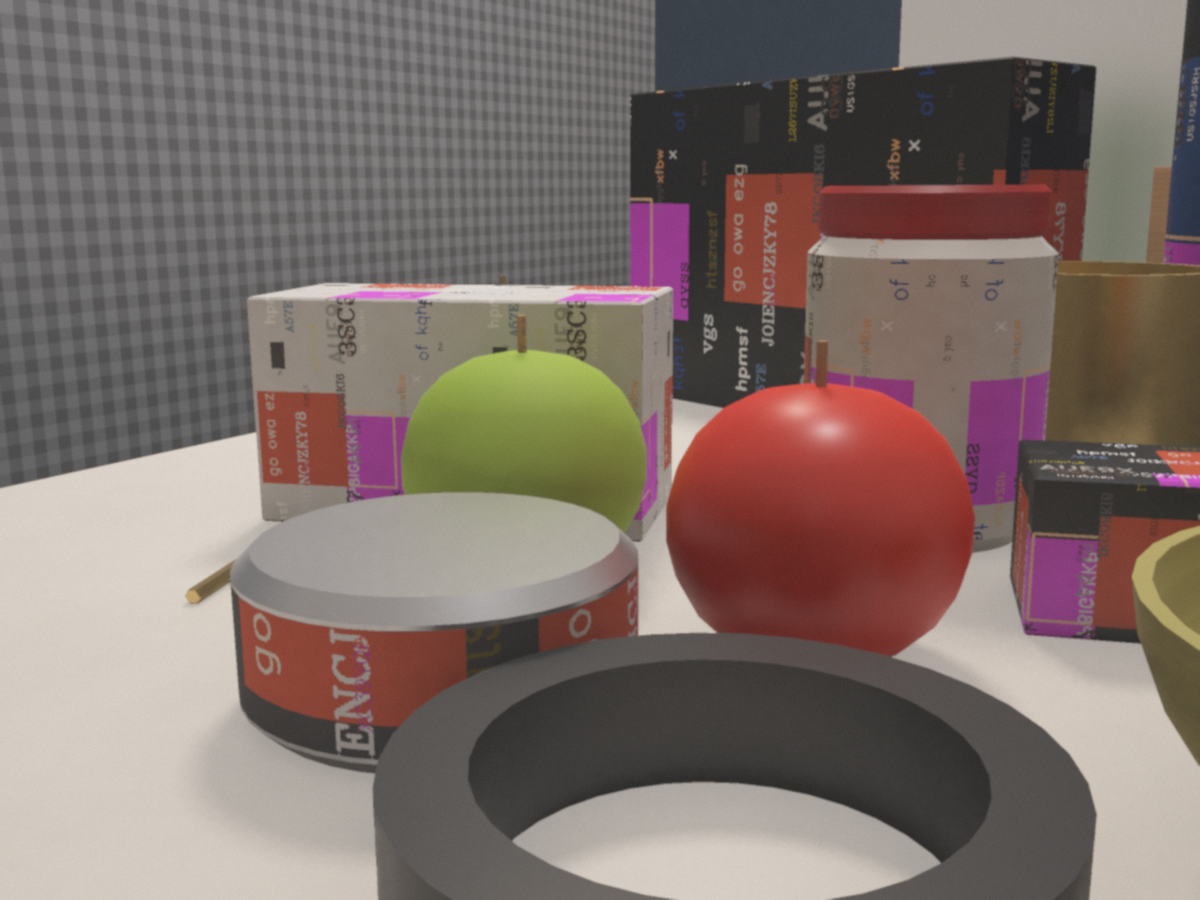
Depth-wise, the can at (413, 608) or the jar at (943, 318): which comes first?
the can
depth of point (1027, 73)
approx. 458 mm
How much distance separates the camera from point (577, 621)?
approx. 227 mm
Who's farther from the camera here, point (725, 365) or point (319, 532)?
point (725, 365)
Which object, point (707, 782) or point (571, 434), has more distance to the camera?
point (571, 434)
